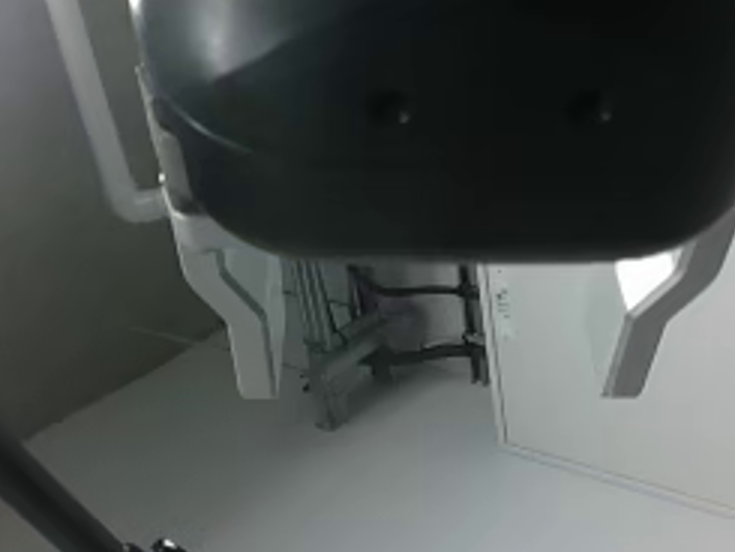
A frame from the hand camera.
Prompt: In this image, which is closer: the point at (358, 526) or the point at (55, 334)?
Response: The point at (358, 526), it seems.

Prompt: Tell me the distance between the point at (139, 409) and the point at (358, 526). Use feet.
Response: approx 2.8 ft

Prompt: What distance is the point at (412, 319) from the camera at, in feet?
Response: I'd estimate 7.1 ft.

Prompt: Give me the direct distance from the point at (55, 334) to the point at (43, 67). Use feet.
Response: approx 2.3 ft

Prompt: How much distance separates the camera from the point at (139, 409), in feet?
Response: 7.7 ft, roughly.

Prompt: Guess how far the point at (424, 409) is from the lens. Use feet.
Response: It's about 6.8 ft away.

